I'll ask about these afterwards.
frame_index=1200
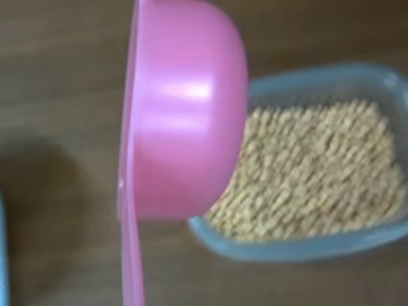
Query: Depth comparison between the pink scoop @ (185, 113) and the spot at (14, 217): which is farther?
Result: spot at (14, 217)
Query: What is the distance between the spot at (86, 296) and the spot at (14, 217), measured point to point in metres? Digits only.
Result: 0.10
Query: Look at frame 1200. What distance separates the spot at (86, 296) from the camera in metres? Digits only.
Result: 0.38
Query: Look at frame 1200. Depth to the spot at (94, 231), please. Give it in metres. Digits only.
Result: 0.40
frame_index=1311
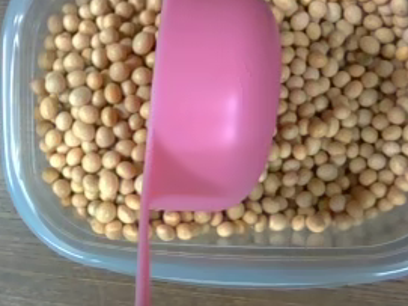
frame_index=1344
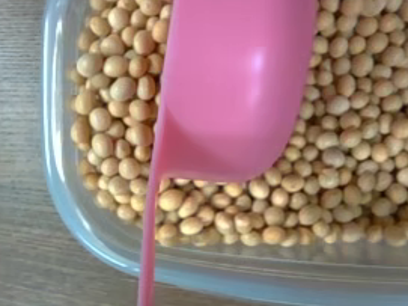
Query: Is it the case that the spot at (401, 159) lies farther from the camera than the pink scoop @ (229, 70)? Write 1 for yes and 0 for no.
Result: 1
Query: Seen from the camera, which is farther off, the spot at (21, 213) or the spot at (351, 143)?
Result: spot at (21, 213)
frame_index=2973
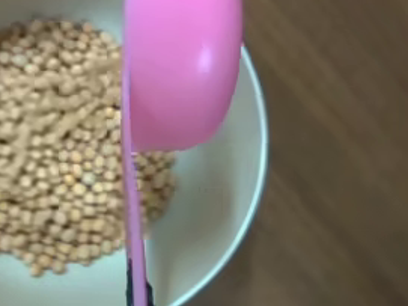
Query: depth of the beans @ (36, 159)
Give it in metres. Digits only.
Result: 0.23
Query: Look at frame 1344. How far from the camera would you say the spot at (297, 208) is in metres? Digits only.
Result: 0.16
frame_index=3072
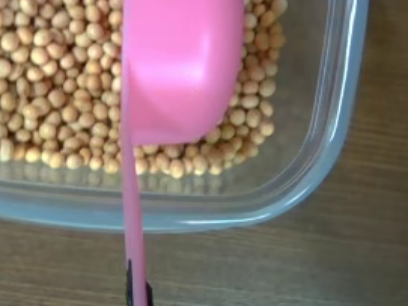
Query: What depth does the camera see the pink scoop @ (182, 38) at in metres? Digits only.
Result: 0.11
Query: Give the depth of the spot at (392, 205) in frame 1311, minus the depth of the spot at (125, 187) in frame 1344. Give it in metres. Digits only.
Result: 0.03
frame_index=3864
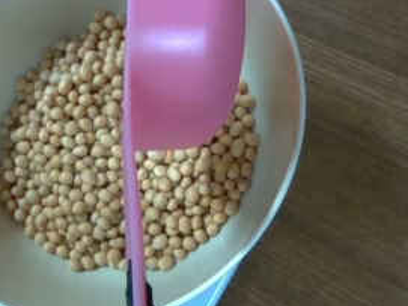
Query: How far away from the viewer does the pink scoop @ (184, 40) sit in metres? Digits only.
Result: 0.11
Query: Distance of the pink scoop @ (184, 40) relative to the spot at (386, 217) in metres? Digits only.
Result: 0.19
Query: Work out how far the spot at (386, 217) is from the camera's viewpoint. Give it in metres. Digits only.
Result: 0.26
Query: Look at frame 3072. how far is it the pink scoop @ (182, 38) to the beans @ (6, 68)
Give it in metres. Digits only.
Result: 0.09
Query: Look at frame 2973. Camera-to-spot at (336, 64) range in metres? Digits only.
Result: 0.38
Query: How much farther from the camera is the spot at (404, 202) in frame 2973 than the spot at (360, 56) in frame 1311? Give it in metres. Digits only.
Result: 0.19
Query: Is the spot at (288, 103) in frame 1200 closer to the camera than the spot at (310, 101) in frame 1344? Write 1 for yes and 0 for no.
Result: 0
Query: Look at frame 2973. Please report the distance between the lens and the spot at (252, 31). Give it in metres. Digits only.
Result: 0.36
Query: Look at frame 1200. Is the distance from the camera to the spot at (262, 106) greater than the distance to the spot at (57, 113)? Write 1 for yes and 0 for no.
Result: 0
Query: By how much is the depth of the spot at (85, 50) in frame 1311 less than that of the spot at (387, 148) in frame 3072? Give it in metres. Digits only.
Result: 0.09
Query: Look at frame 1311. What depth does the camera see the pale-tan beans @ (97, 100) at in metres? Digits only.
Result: 0.17
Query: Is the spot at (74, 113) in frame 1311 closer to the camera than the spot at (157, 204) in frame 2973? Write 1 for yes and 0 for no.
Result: 1
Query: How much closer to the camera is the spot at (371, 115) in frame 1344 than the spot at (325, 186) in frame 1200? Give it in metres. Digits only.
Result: 0.18
